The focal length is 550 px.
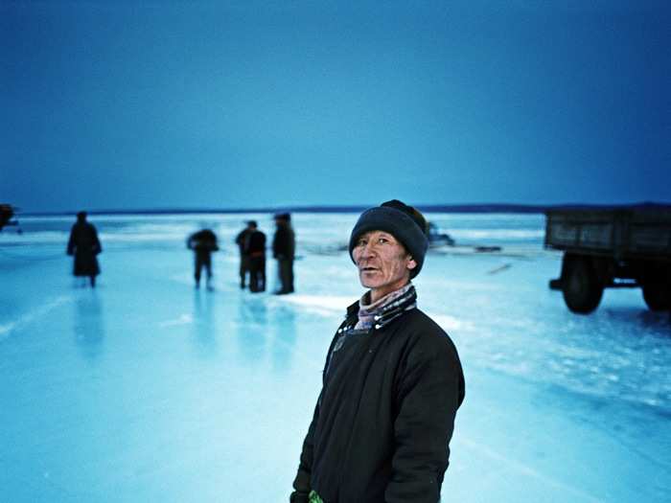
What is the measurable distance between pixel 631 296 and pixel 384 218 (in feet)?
36.6

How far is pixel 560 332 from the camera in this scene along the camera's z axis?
770 centimetres

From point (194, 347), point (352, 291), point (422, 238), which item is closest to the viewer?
point (422, 238)

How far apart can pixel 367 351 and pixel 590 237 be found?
827cm

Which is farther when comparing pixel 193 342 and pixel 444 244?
pixel 444 244

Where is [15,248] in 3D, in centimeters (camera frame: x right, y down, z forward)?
(-1243, -11, 2127)

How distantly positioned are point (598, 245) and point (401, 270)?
7.86m

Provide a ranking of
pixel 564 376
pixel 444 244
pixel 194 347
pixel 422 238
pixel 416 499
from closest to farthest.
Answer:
1. pixel 416 499
2. pixel 422 238
3. pixel 564 376
4. pixel 194 347
5. pixel 444 244

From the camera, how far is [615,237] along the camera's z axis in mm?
8320

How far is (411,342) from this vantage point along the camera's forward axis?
164 centimetres

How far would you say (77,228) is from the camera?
452 inches

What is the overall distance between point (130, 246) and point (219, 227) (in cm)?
2703

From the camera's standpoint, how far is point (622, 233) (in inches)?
323

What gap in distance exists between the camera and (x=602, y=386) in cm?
537

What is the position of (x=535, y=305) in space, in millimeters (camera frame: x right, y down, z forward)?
(3619, 972, 9906)

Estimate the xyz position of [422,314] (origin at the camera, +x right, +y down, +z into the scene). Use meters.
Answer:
(0.28, 0.20, 1.75)

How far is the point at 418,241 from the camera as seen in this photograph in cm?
189

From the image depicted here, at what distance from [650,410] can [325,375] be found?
3989mm

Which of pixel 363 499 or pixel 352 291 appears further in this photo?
pixel 352 291

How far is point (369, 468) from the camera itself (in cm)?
167

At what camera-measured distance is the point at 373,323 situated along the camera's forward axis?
1.80 meters

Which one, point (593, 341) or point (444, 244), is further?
point (444, 244)

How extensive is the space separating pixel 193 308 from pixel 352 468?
8.09 metres
